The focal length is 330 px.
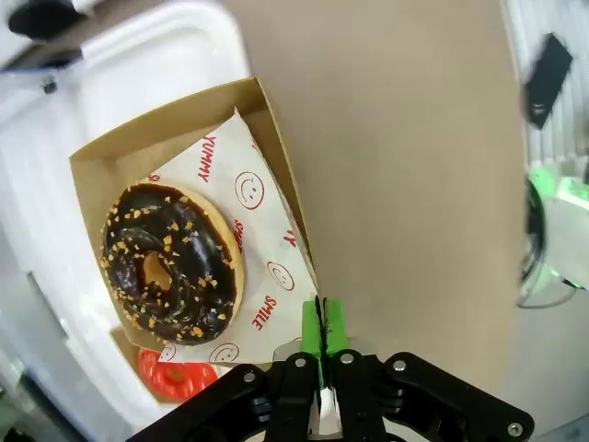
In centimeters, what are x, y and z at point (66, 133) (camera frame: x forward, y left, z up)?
(25.5, 21.3, 8.7)

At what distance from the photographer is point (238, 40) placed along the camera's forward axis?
0.705 feet

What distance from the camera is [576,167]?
15.60 inches

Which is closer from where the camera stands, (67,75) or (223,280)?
(223,280)

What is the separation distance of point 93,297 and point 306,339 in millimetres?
312

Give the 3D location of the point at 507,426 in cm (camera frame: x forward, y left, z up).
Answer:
(6.3, -5.6, -5.2)

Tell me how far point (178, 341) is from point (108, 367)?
294 mm

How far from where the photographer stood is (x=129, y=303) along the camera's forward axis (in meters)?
0.168

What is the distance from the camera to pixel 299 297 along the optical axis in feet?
0.523

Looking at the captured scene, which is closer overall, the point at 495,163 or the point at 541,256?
the point at 495,163

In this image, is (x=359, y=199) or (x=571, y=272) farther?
(x=571, y=272)

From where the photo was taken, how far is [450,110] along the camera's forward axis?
259mm

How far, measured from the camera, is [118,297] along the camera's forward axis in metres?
0.174

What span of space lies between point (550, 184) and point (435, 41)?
1.125 ft

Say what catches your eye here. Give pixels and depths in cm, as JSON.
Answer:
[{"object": "choc donut", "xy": [170, 267], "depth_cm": 15.3}]

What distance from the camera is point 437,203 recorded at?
292 mm

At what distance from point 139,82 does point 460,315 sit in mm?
404

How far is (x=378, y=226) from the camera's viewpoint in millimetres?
300
